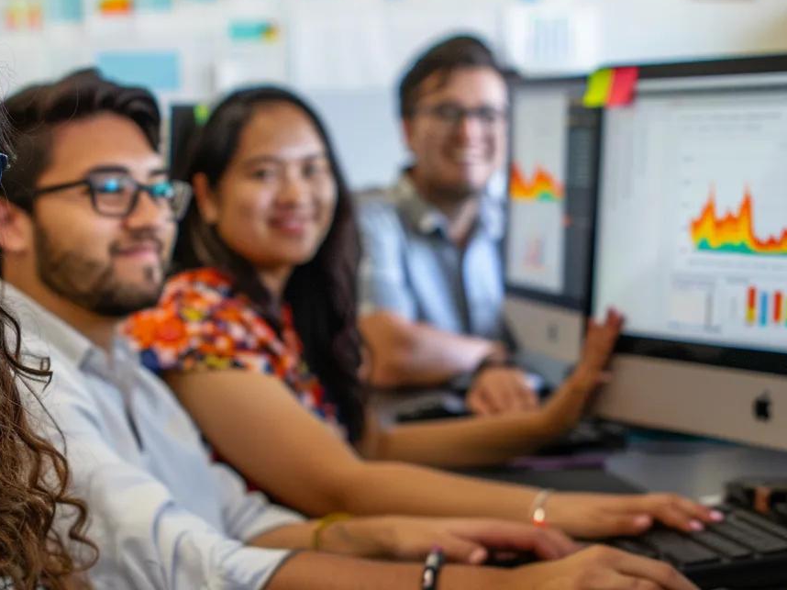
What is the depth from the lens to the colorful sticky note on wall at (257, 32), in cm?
319.1
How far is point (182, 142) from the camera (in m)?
1.902
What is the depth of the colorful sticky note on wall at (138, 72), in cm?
318.4
